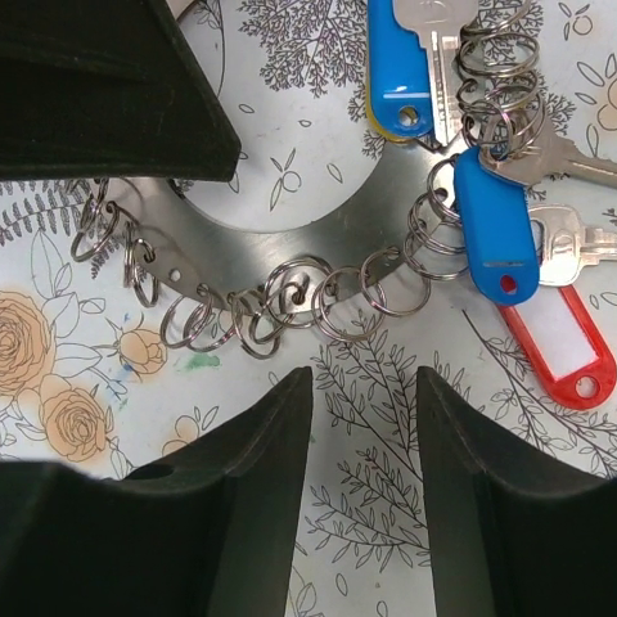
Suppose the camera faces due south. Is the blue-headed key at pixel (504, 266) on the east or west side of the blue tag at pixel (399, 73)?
West

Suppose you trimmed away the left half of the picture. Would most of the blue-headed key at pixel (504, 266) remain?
Yes

